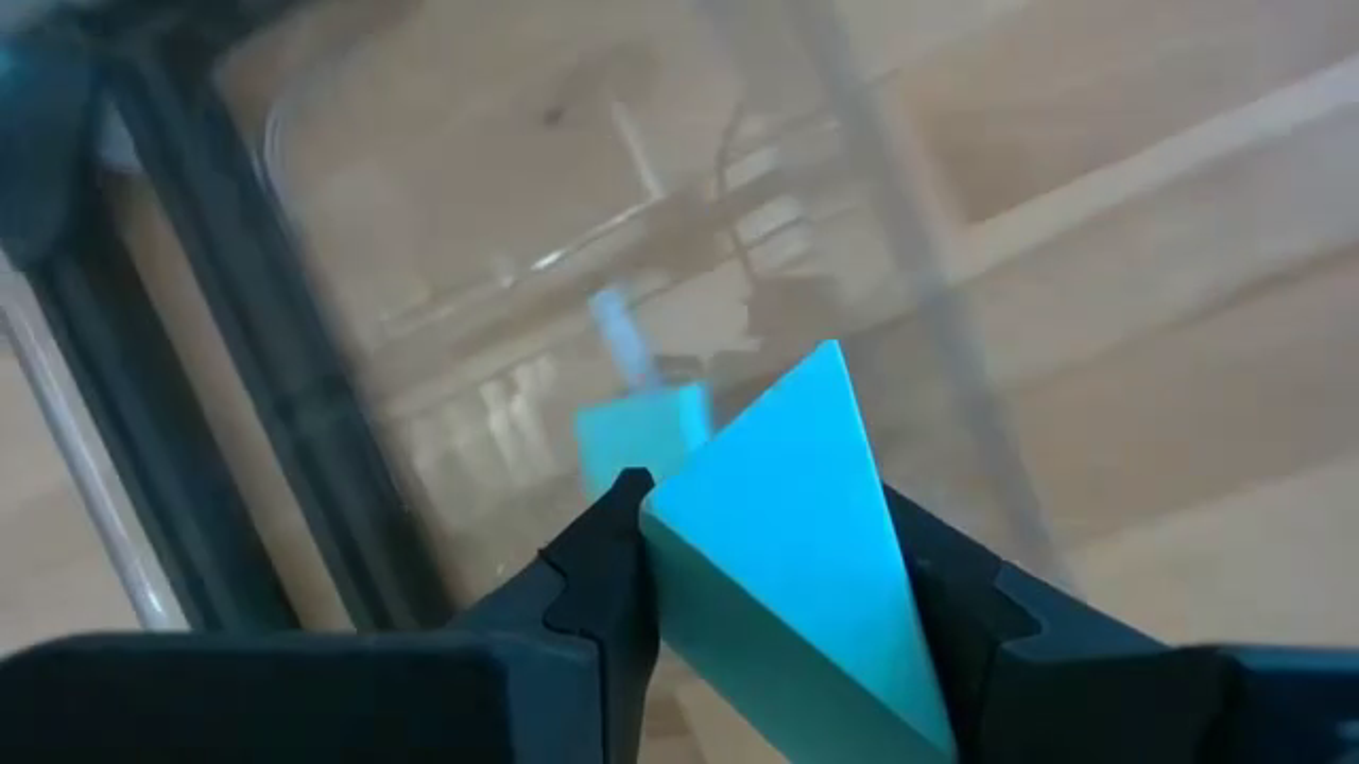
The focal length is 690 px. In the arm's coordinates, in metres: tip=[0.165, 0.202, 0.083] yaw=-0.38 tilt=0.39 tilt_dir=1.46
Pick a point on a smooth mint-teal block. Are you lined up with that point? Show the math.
Smooth mint-teal block: pixel (797, 540)
Spot straight below the gripper: (748, 509)
Error right in the image ≈ 0.007 m
Error up in the image ≈ 0.002 m
Image right, in the arm's axes = (cos(yaw), sin(yaw)) = (cos(-0.38), sin(-0.38)) = (0.929, -0.371)
Image up, in the arm's axes = (-sin(yaw), cos(yaw)) = (0.371, 0.929)
Move = error right × image right + error up × image up = 0.007 × (0.929, -0.371) + 0.002 × (0.371, 0.929) = (0.007, -0.001) m
New position = tip + move = (0.165, 0.202) + (0.007, -0.001) = (0.172, 0.201) m
Length of the move = √(0.007² + (-0.001)²) = 0.007 m
Lined up (within 0.02 m)? 0.007 < 0.02, so yes
